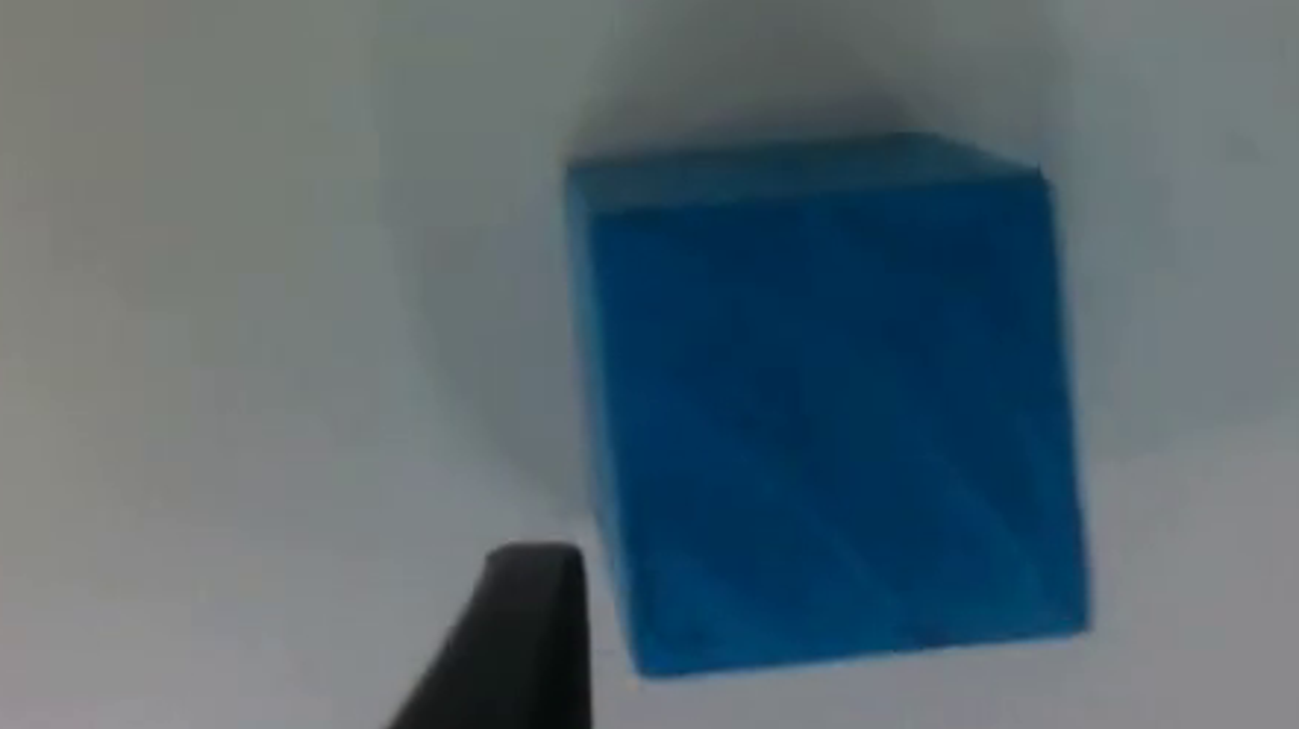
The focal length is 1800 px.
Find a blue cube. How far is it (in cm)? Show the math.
Pixel: (824, 395)
Endpoints: (595, 421), (1069, 377)
Apparent span = sqrt((1069 - 595)^2 + (421 - 377)^2) = 476 px
Actual span: about 4.9 cm
Depth = focal length * actual span / apparent span = 1800 * 4.9 / 476 = 18.5 cm
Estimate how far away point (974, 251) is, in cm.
18.7
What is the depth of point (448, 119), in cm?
23.5
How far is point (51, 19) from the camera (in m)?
0.231
